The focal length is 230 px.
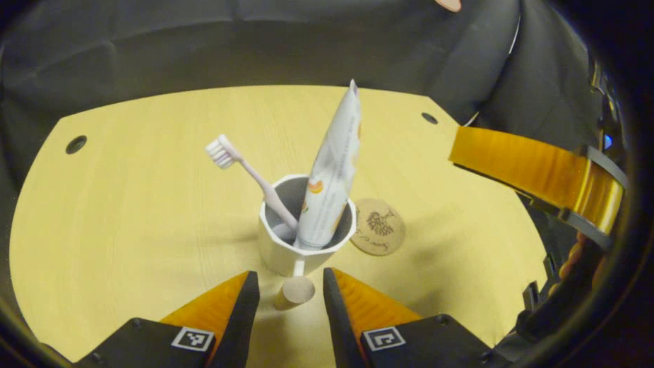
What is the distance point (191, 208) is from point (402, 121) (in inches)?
19.62

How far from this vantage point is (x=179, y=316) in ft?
0.24

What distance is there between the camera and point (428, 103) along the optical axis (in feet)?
2.20

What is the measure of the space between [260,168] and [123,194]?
0.21m

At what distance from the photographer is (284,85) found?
495 mm

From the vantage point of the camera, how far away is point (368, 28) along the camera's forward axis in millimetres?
433

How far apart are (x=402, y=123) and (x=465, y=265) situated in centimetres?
38.3

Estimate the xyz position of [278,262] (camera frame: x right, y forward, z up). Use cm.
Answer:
(-4.1, 18.9, -8.1)

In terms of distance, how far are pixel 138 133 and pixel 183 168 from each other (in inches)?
5.91

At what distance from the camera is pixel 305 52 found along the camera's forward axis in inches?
17.67

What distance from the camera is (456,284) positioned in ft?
0.90

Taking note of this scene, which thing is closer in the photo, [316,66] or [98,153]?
[98,153]

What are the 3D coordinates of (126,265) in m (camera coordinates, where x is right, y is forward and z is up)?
(-0.224, 0.166, -0.113)

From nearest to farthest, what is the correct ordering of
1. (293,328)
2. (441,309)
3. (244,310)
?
1. (244,310)
2. (293,328)
3. (441,309)

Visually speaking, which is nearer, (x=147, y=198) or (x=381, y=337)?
(x=381, y=337)

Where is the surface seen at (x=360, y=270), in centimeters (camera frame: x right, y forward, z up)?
(4.4, 25.5, -11.9)

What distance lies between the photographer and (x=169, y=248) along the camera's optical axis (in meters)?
0.20

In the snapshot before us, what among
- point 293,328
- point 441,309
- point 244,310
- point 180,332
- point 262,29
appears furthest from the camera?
point 262,29

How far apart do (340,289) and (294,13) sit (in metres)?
0.54

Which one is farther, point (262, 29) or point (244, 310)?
point (262, 29)

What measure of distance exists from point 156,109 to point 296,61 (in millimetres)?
342

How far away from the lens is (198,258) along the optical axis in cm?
20.8

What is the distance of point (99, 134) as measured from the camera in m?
0.26
